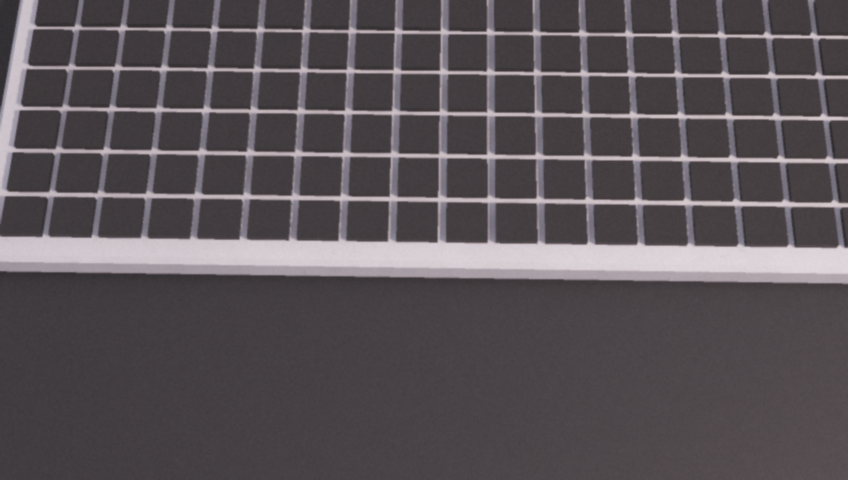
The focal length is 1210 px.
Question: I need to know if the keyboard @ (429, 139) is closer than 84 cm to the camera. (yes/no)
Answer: Yes

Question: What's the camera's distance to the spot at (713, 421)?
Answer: The distance from the camera to the spot at (713, 421) is 45.0 cm.

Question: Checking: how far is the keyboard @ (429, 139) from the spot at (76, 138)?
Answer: The keyboard @ (429, 139) and the spot at (76, 138) sit about 14.0 cm from each other.

